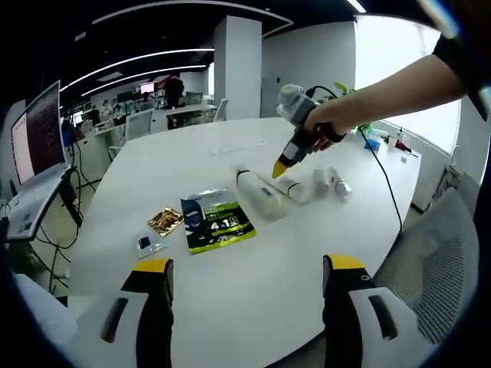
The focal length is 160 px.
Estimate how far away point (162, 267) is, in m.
0.085
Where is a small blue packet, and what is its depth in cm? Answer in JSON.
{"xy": [143, 242], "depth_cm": 23.8}
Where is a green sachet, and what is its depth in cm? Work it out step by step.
Position in the image: (217, 221)
Endpoints: (184, 227), (242, 209)
Apparent size = sqrt((242 - 184)**2 + (227 - 209)**2) = 61 px
True size ~ 11.7 cm
Depth = focal length * true size / apparent size = 160 * 11.7 / 61 = 30.7 cm
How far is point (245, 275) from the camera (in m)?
0.205
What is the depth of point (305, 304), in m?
0.161
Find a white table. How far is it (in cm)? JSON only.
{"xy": [253, 284], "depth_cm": 19.3}
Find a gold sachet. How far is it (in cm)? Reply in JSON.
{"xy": [165, 221], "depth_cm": 28.7}
